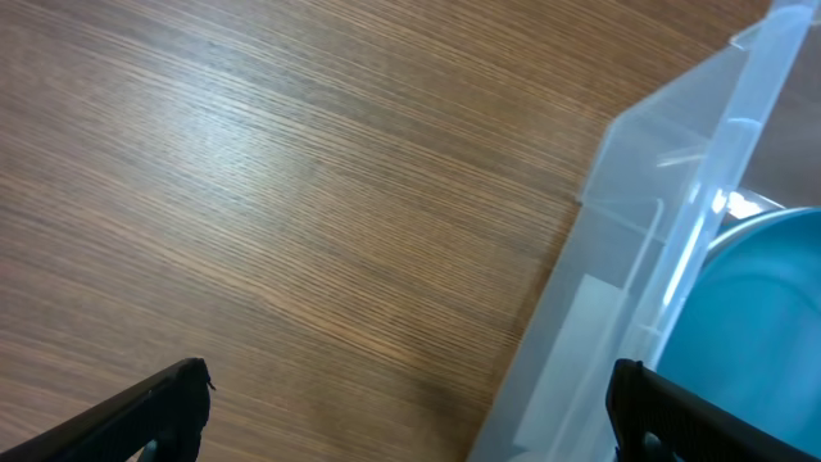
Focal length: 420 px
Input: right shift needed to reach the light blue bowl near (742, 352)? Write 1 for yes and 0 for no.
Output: 1
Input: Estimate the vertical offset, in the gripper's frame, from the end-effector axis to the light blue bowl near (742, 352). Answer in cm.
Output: The up/down offset of the light blue bowl near (742, 352) from the tool axis, in the end effector's frame, is 11.4 cm down.
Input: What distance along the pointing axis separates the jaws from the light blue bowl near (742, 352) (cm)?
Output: Counting only the direction the gripper points, the light blue bowl near (742, 352) is ahead of the jaw tips by 13.4 cm.
